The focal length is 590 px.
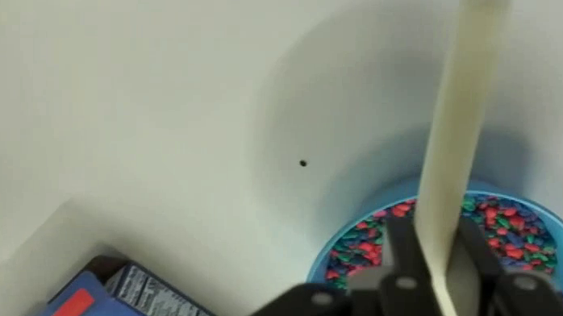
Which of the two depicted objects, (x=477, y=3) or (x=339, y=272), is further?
(x=339, y=272)

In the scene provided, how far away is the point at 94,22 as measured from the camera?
0.351 meters

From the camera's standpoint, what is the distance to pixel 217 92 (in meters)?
0.366

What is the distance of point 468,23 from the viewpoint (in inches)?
4.99

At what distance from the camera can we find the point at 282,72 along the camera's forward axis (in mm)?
355

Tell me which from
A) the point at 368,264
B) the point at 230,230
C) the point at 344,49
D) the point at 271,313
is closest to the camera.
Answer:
the point at 271,313

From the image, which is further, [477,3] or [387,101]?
[387,101]

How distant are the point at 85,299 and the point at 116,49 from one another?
172mm

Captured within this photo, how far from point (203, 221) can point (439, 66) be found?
7.43 inches

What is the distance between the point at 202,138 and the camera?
0.381m

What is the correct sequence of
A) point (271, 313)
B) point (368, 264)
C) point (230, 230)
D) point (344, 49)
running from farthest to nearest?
1. point (230, 230)
2. point (368, 264)
3. point (344, 49)
4. point (271, 313)

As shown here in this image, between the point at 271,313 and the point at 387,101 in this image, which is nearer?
the point at 271,313

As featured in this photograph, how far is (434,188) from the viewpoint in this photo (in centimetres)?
15.2

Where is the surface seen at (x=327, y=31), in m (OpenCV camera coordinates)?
(0.027, -0.071, 0.341)

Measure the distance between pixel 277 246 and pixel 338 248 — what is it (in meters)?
0.072

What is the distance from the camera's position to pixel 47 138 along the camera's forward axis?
0.391m

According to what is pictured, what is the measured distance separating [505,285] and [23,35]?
1.054ft

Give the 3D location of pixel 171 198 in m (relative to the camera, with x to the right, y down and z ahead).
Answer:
(-0.074, 0.028, 0.407)

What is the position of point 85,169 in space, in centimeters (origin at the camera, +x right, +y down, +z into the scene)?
(-12.9, 0.8, 40.0)

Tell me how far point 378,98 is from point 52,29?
0.193 m

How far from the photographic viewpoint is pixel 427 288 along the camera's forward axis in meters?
0.124

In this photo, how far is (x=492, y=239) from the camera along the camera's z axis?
0.355 m

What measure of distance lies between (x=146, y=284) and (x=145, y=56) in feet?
0.547
